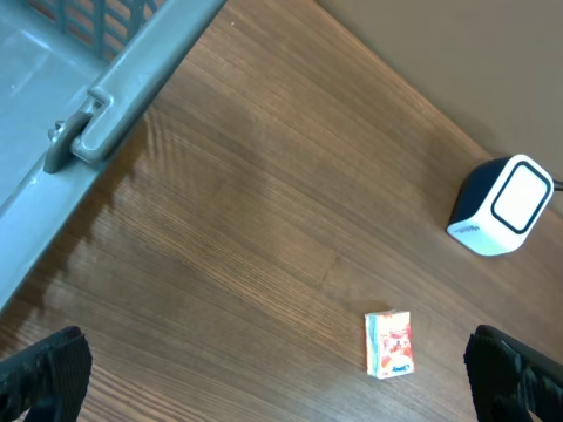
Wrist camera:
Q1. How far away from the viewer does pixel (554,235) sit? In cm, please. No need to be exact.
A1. 62 cm.

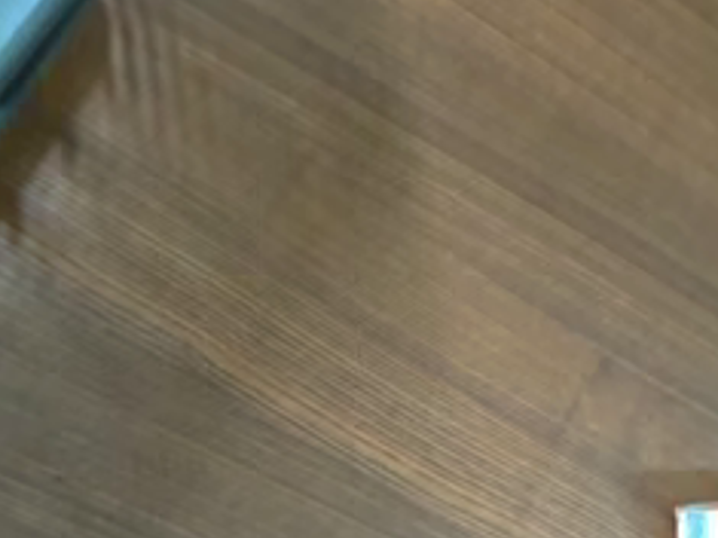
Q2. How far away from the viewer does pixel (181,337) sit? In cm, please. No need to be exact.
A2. 40 cm.

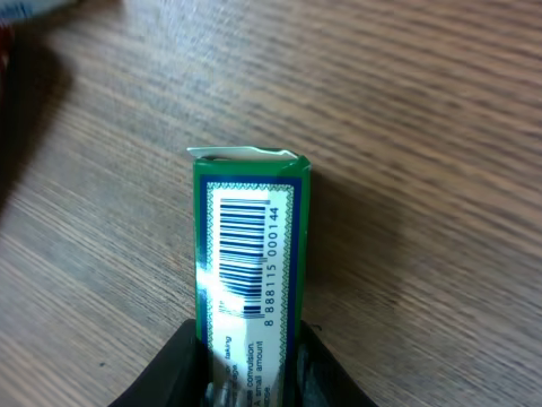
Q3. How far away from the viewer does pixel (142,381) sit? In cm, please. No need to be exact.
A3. 6 cm.

